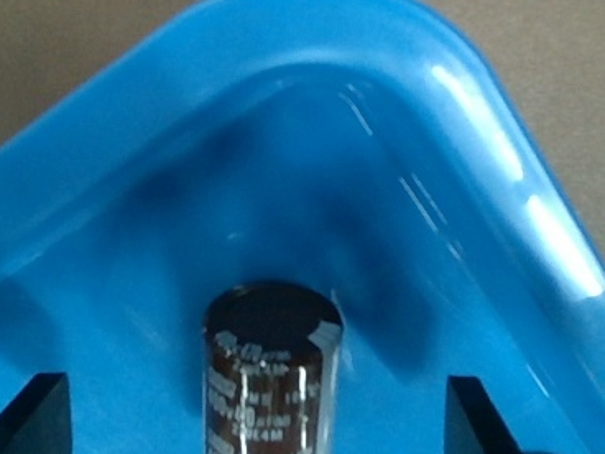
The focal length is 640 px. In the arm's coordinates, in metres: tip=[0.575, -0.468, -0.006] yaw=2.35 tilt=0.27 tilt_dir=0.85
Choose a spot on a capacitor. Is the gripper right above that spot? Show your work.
Capacitor: at (272, 334)
Where the gripper would land: (257, 410)
Gap right in the image ≈ 0.005 m
Gap up in the image ≈ 0.038 m
Image right, in the arm's axes = (cos(yaw), sin(yaw)) = (cos(2.35), sin(2.35)) = (-0.703, 0.711)
Image up, in the arm's axes = (-sin(yaw), cos(yaw)) = (-0.711, -0.703)
Move = gap right × image right + gap up × image up = 0.005 × (-0.703, 0.711) + 0.038 × (-0.711, -0.703) = (-0.031, -0.023) m
New position = tip + move = (0.575, -0.468) + (-0.031, -0.023) = (0.544, -0.491) m
Distance to move = √((-0.031)² + (-0.023)²) = 0.039 m
Lined up (within 0.02 m)? 0.039 ≥ 0.02, so no
